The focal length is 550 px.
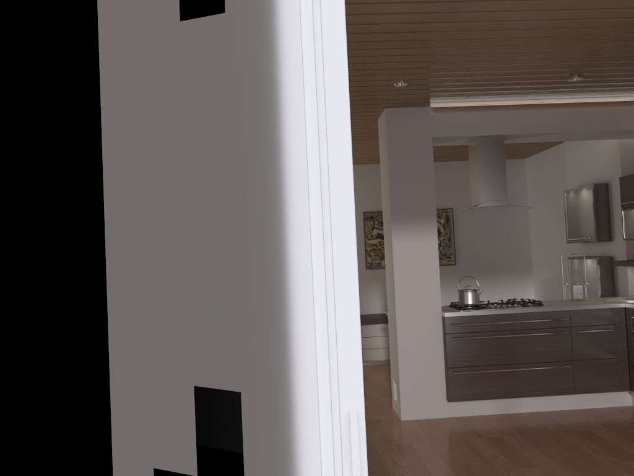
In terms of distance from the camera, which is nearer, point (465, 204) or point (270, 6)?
point (270, 6)

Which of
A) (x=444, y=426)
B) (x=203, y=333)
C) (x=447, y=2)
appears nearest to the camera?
(x=203, y=333)

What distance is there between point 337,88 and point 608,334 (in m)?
4.40

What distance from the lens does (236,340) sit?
1247 millimetres

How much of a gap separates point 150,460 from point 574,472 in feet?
10.3

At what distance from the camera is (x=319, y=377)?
4.13 ft

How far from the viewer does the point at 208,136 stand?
126 centimetres

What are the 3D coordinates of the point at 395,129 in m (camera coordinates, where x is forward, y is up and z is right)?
(4.79, 0.94, 0.68)

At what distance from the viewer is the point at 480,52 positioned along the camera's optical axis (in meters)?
3.55

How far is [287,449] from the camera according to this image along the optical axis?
1244 mm

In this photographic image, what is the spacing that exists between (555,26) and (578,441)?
288 cm

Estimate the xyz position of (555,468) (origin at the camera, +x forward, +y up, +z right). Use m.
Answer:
(3.54, -1.48, 1.54)

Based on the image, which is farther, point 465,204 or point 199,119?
point 465,204

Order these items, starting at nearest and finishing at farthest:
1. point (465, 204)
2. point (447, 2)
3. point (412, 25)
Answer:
point (447, 2), point (412, 25), point (465, 204)

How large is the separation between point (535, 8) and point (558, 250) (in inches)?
186

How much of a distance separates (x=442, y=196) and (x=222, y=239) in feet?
22.5

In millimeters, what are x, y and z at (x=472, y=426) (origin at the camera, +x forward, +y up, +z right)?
(4467, -1529, 1262)

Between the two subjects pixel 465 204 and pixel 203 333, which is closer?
pixel 203 333

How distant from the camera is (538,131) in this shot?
191 inches

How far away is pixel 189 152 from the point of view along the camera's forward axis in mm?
1259

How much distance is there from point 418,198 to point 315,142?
11.9 ft

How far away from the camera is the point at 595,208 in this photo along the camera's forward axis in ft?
18.4

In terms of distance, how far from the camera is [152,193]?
1.25 meters
